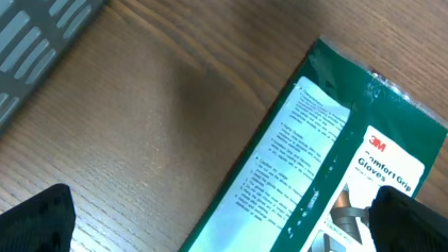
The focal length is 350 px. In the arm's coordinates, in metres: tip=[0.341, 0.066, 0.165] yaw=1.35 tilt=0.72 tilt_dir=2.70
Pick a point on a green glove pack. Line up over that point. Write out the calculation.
Green glove pack: at (349, 139)
Where the gripper would land: (174, 182)
Gap right in the image ≈ 0.139 m
Gap up in the image ≈ 0.033 m
Image right, in the arm's axes = (cos(yaw), sin(yaw)) = (cos(1.35), sin(1.35)) = (0.219, 0.976)
Image up, in the arm's axes = (-sin(yaw), cos(yaw)) = (-0.976, 0.219)
Move = gap right × image right + gap up × image up = 0.139 × (0.219, 0.976) + 0.033 × (-0.976, 0.219) = (-0.002, 0.143) m
Target = tip + move = (0.341, 0.066) + (-0.002, 0.143) = (0.339, 0.209) m
Length of the move = √((-0.002)² + 0.143²) = 0.143 m
Lined up already (within 0.02 m)? 0.143 ≥ 0.02, so no
